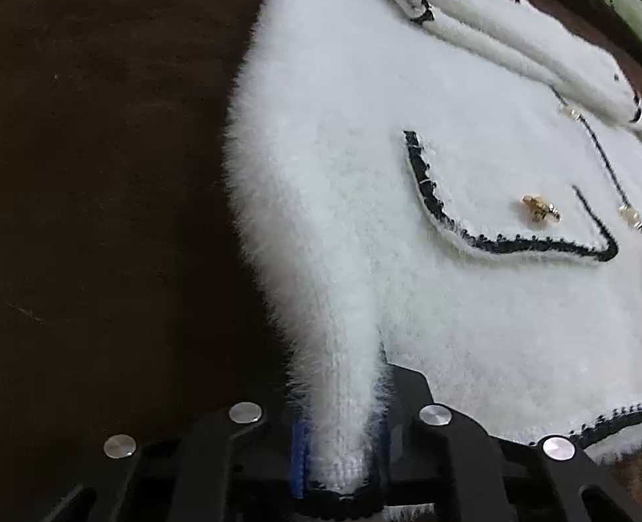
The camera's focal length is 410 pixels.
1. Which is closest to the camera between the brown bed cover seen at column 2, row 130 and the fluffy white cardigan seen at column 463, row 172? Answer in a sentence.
Measured from the camera, the closer of the brown bed cover seen at column 2, row 130 and the fluffy white cardigan seen at column 463, row 172 is the brown bed cover.
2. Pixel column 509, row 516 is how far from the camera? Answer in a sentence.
Looking through the camera, pixel column 509, row 516 is about 5.1 cm away.
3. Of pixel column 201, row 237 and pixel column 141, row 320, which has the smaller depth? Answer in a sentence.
In this photo, of pixel column 201, row 237 and pixel column 141, row 320, the one closer to the camera is pixel column 141, row 320.
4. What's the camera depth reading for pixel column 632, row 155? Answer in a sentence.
Pixel column 632, row 155 has a depth from the camera of 29.9 cm.
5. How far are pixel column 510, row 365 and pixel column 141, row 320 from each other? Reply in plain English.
Straight-line distance, pixel column 510, row 365 to pixel column 141, row 320: 11.8 cm.
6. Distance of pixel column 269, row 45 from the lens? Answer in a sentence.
The image puts pixel column 269, row 45 at a depth of 16.7 cm.
